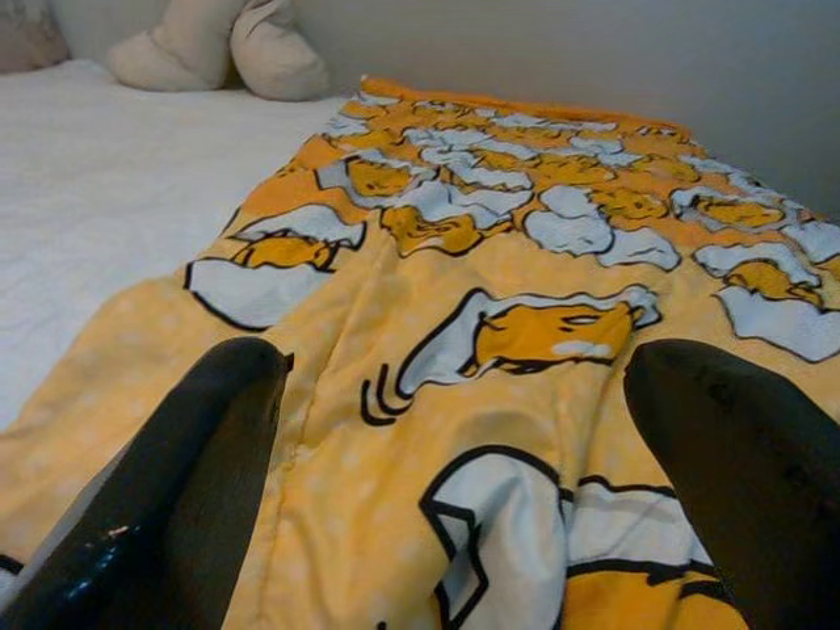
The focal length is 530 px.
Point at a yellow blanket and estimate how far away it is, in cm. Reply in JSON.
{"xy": [462, 261], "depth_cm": 52.4}
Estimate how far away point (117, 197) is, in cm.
62.4
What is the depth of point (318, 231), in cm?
54.6
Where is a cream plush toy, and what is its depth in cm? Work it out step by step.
Pixel: (181, 55)
Edge pixels: (110, 50), (313, 50)
Size in pixels = 313 − 110 = 203 px
Actual size ≈ 45.0 cm
Depth = focal length × actual size / size in pixels = 530 × 45.0 / 203 = 117.5 cm
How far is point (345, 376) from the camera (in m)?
0.34
